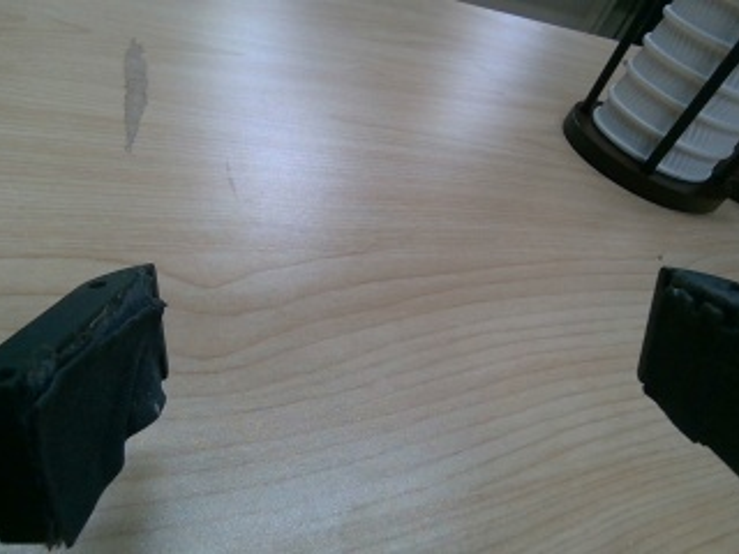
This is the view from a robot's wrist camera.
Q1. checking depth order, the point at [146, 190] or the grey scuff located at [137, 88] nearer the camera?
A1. The point at [146, 190]

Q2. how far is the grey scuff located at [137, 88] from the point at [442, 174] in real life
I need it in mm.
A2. ~138 mm

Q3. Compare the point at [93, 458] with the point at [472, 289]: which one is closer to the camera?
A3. The point at [93, 458]

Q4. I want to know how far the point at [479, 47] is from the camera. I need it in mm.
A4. ~397 mm

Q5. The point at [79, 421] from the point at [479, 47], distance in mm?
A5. ~409 mm

